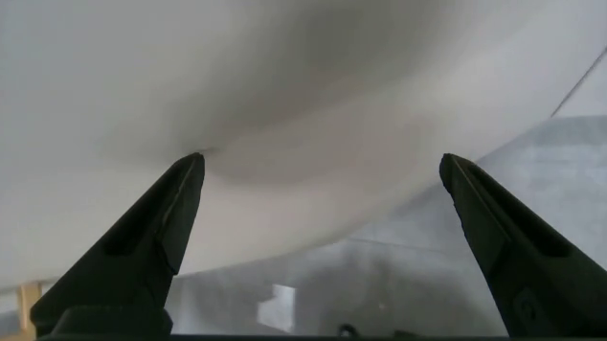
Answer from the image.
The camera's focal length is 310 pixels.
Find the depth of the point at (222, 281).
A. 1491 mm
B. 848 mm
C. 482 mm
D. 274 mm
B.
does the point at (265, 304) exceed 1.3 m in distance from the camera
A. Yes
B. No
B.
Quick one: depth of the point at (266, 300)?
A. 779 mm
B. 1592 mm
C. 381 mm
A.
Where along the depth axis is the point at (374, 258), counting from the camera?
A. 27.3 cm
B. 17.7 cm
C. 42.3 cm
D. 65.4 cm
D.
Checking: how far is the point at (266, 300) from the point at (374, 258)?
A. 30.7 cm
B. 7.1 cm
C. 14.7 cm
A.
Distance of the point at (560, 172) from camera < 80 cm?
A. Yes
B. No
A.
